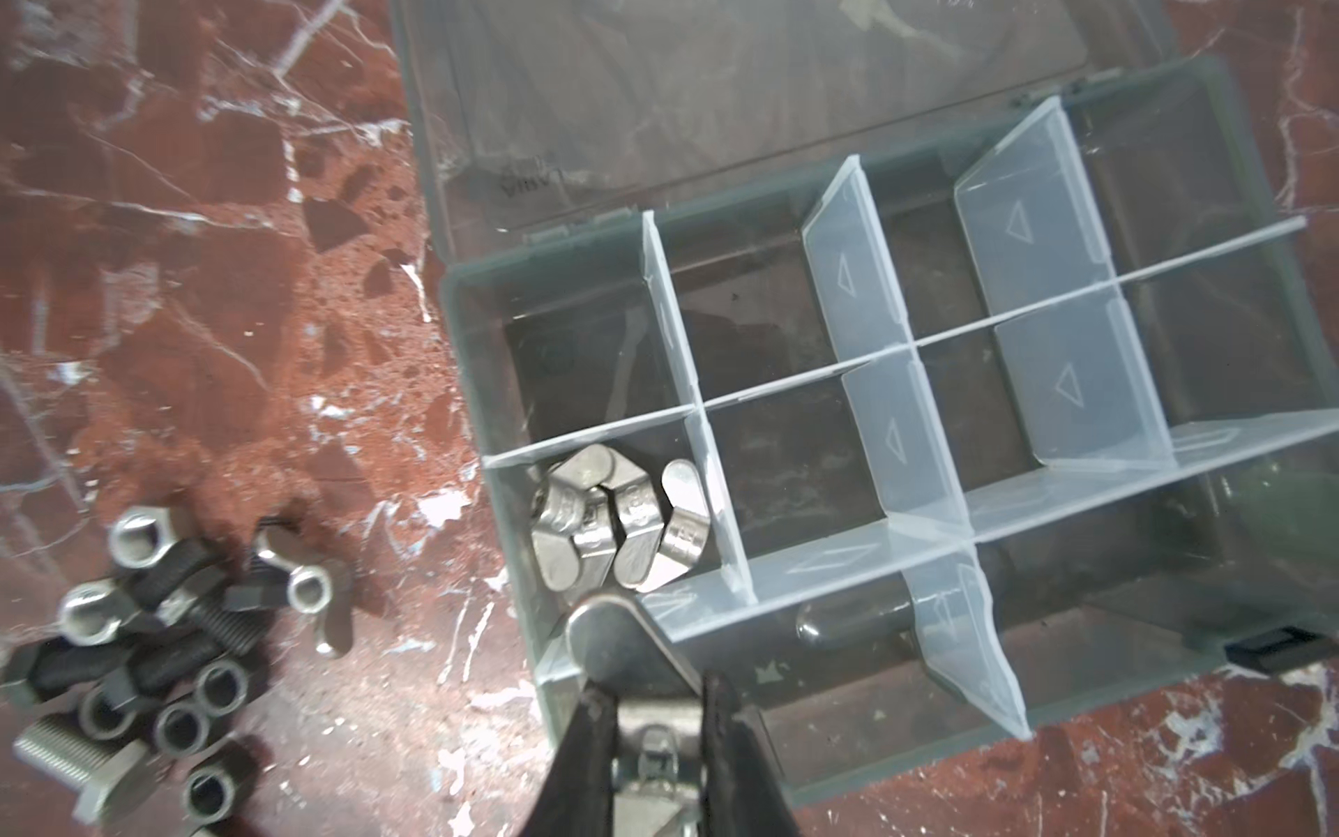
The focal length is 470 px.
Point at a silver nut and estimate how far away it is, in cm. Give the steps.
Location: (146, 530)
Endpoints: (131, 507), (164, 554)
Apparent size = √((164 - 131)² + (554 - 507)²) = 57 px
Real size ≈ 2.3 cm
Distance = focal length · real size / apparent size = 470 · 2.3 / 57 = 19.0 cm
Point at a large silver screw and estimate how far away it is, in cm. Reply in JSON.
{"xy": [114, 777], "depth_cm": 18.1}
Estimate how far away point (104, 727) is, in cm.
19.2
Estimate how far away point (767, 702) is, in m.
0.201
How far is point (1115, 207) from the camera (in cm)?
21.6
